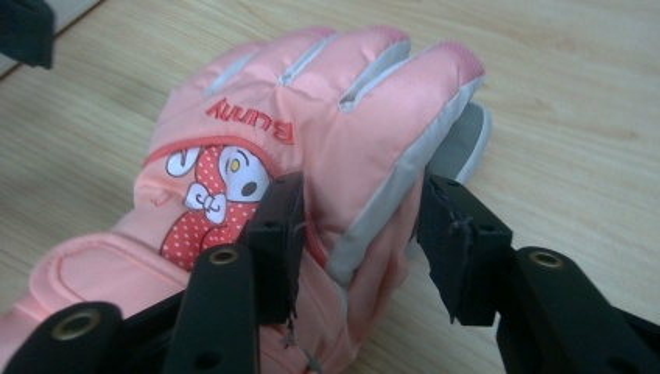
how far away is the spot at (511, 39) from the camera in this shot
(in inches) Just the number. 9.0
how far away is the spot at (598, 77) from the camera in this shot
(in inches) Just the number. 8.3
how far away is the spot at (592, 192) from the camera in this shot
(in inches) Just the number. 6.8
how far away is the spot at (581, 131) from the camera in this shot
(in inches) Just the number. 7.5
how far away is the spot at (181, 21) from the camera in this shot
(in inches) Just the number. 9.8
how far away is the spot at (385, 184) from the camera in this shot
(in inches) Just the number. 3.4
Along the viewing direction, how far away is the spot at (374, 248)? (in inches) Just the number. 3.8
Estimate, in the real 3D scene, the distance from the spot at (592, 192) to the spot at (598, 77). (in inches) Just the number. 3.4
